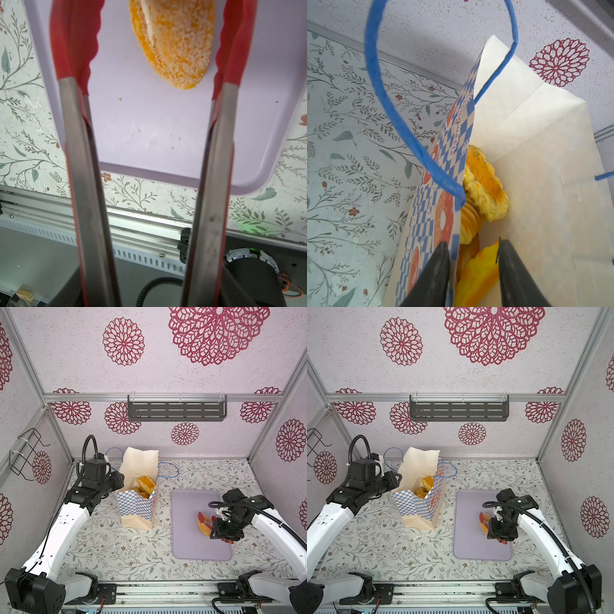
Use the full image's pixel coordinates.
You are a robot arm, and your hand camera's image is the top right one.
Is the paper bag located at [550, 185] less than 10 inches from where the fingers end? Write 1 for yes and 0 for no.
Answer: 1
